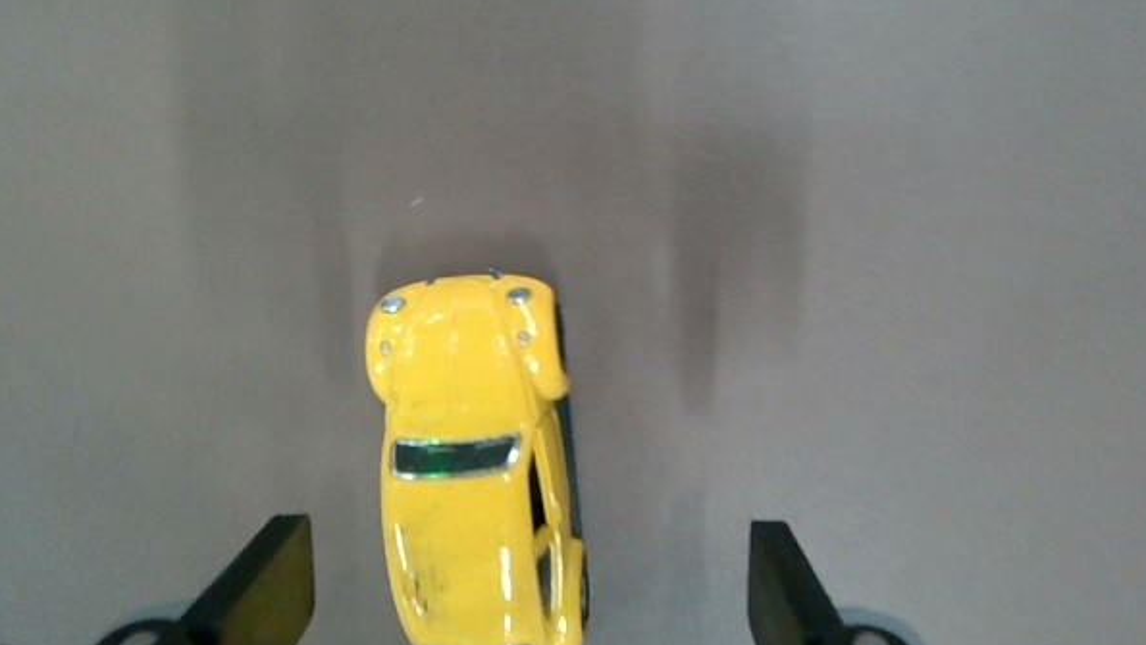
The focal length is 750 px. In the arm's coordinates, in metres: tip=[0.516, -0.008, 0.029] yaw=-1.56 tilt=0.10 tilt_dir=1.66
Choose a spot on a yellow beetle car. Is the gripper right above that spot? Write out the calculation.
Yellow beetle car: at (486, 551)
Going straight down, the gripper lands at: (537, 536)
Gap right in the image ≈ -0.010 m
Gap up in the image ≈ 0.000 m
Image right, in the arm's axes = (cos(yaw), sin(yaw)) = (cos(-1.56), sin(-1.56)) = (0.011, -1.000)
Image up, in the arm's axes = (-sin(yaw), cos(yaw)) = (1.000, 0.011)
Move = gap right × image right + gap up × image up = -0.010 × (0.011, -1.000) + 0.000 × (1.000, 0.011) = (0.000, 0.010) m
Goal = tip + move = (0.516, -0.008) + (0.000, 0.010) = (0.516, 0.002) m
Distance to move = √(0.000² + 0.010²) = 0.010 m
Lined up (within 0.02 m)? 0.010 < 0.02, so yes
